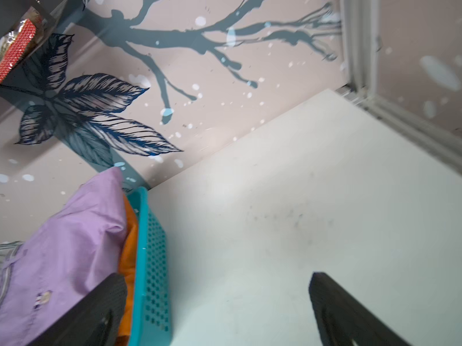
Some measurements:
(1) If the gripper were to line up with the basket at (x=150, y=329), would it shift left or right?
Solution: The answer is left.
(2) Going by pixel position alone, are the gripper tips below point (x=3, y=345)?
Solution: No.
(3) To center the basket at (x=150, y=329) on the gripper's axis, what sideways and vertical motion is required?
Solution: The gripper should go 8.0 cm to the left and 17.7 cm down.
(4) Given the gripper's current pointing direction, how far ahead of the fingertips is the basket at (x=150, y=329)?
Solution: 6.7 cm in the pointing direction.
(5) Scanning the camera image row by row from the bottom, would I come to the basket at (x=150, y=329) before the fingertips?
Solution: Yes.
